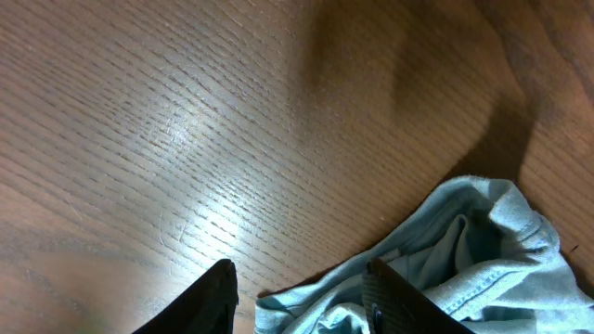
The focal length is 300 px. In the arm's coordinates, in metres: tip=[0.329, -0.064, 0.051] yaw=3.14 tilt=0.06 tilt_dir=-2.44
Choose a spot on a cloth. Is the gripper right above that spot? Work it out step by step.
Cloth: pixel (471, 250)
Where the gripper would land: (293, 184)
Error right in the picture ≈ 0.090 m
Error up in the picture ≈ -0.030 m
Picture right, in the arm's axes = (cos(yaw), sin(yaw)) = (cos(3.14), sin(3.14)) = (-1.000, 0.002)
Picture up, in the arm's axes = (-sin(yaw), cos(yaw)) = (-0.002, -1.000)
Move = error right × picture right + error up × picture up = 0.090 × (-1.000, 0.002) + (-0.030) × (-0.002, -1.000) = (-0.090, 0.030) m
Goal = tip + move = (0.329, -0.064) + (-0.090, 0.030) = (0.239, -0.034) m
Length of the move = √((-0.090)² + 0.030²) = 0.095 m
Lined up (within 0.02 m)? 0.095 ≥ 0.02, so no
